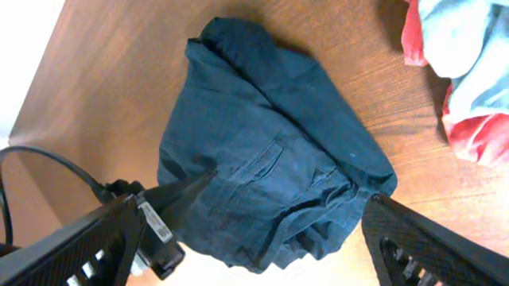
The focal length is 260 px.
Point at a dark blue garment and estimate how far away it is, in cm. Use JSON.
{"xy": [264, 120], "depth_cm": 26.1}
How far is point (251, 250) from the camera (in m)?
0.319
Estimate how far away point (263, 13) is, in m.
0.279
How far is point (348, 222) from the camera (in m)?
0.298
